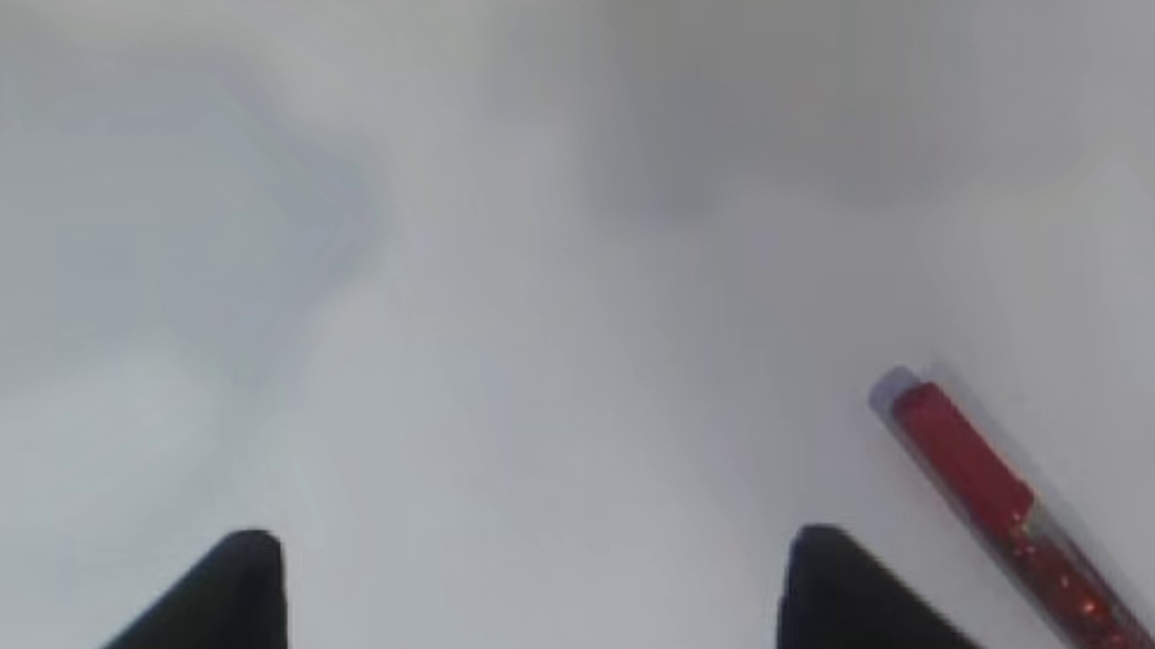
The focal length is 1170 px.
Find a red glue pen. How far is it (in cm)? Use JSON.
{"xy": [1058, 588], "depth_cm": 24.7}
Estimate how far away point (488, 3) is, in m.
0.234
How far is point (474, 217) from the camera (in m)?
0.235
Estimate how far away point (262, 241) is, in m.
0.229
